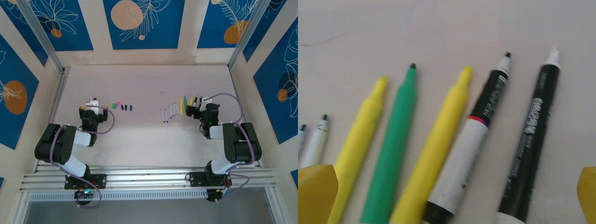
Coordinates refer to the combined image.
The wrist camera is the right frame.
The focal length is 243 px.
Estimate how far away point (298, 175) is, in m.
0.081
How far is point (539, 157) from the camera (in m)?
0.141
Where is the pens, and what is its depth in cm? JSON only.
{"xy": [442, 153], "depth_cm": 14.7}
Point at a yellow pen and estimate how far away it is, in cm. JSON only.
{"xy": [359, 140], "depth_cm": 15.9}
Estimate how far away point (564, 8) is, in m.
0.226
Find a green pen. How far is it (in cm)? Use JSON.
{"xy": [393, 147], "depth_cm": 15.2}
